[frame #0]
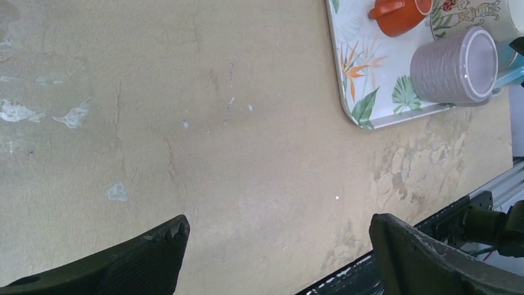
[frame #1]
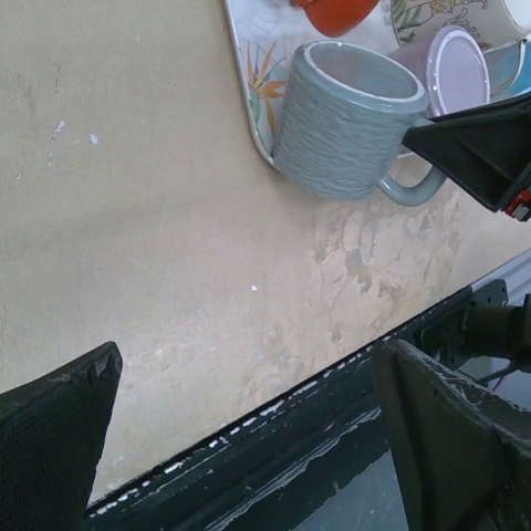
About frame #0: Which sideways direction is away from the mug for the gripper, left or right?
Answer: left
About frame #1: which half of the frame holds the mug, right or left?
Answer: right
